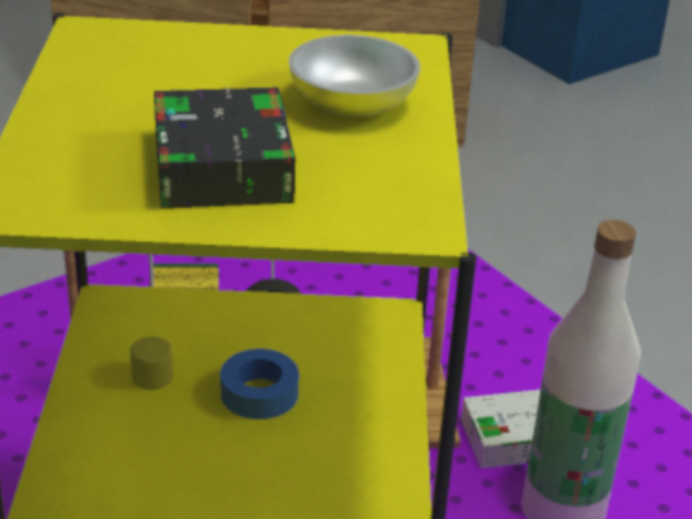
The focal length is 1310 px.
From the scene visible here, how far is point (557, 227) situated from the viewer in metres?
2.747

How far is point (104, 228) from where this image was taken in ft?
2.277

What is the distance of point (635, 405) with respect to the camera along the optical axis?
1.308 meters

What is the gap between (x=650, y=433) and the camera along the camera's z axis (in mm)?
1273

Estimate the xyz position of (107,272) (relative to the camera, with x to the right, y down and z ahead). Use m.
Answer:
(-0.264, 0.014, 1.457)

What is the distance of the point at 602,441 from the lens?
109.0 cm

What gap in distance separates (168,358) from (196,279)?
286mm

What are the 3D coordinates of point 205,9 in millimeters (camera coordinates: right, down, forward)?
(-279, -497, 2619)

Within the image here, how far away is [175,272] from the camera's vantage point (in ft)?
3.992

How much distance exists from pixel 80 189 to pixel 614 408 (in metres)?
0.530

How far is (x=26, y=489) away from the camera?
2.789ft

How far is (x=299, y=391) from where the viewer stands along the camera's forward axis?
3.088ft
